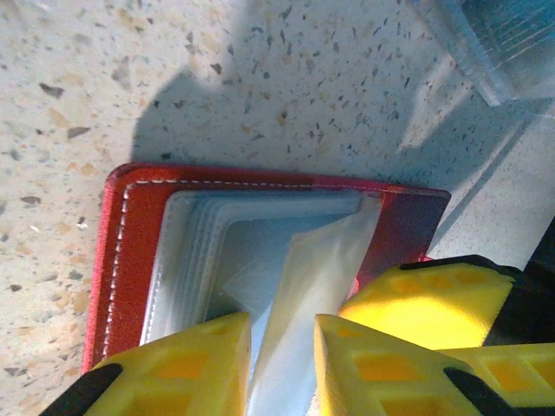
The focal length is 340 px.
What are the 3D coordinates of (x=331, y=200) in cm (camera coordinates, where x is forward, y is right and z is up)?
(10.2, 1.6, 0.2)

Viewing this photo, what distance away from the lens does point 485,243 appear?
0.296m

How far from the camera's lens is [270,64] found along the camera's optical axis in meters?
0.080

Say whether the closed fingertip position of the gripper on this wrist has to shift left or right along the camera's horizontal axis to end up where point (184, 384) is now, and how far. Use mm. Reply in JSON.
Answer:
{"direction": "left", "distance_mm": 17}

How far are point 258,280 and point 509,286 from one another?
9.4 cm

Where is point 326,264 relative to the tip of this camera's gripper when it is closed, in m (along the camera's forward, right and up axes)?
(0.021, 0.015, 0.015)

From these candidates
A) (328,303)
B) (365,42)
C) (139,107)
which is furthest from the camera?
(328,303)

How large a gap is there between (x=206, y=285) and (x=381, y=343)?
40 millimetres

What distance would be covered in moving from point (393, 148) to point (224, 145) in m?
0.077

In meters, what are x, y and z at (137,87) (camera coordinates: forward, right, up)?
(0.063, -0.026, 0.023)

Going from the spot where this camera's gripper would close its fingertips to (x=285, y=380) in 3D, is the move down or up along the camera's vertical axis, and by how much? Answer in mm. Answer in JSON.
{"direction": "down", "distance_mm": 30}

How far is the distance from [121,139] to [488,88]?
161mm

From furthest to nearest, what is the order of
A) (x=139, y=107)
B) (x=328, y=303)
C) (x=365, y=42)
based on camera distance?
(x=328, y=303) → (x=365, y=42) → (x=139, y=107)

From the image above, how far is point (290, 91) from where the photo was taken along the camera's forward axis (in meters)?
0.087

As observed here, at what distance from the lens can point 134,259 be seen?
7.1cm

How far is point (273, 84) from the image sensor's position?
83 millimetres

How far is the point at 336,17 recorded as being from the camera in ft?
0.284

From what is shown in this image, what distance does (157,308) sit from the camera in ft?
0.256

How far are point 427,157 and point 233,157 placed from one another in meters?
0.105

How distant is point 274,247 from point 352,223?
0.038 meters

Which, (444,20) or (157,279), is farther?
(444,20)

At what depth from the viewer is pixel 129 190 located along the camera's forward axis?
0.209ft

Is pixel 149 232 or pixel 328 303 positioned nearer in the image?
pixel 149 232

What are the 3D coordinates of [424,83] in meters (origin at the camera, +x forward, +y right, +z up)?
(0.126, 0.055, 0.047)

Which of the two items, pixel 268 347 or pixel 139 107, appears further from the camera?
pixel 268 347

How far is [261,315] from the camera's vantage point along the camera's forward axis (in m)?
0.098

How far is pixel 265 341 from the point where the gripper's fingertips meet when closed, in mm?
14
